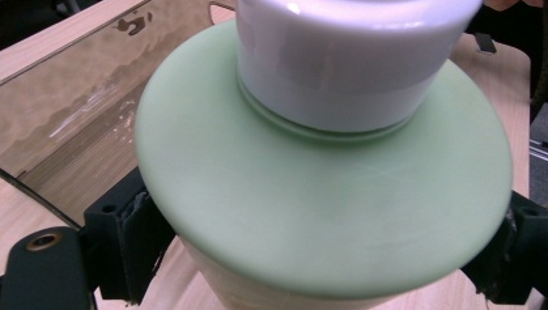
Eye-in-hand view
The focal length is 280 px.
(1) Is the surface at (113, 94) more in the foreground than the surface at (251, 245)? Answer yes or no.
Solution: no
(2) Which has the larger depth value, the surface at (54, 22) or the surface at (45, 103)?
Solution: Checking the surface at (54, 22) against the surface at (45, 103), the farther from the camera turns out to be the surface at (54, 22).
(3) Is the surface at (122, 72) located more distant from the camera compared to the surface at (49, 162)? Answer yes or no.
Solution: yes
(4) Say how far the surface at (122, 72) is from the surface at (45, 103).
Solution: Measured point to point, the surface at (122, 72) and the surface at (45, 103) are 8.0 centimetres apart.
(5) Is the separation between the surface at (39, 24) and the camera under 200 centimetres? Answer yes or no.
Solution: yes
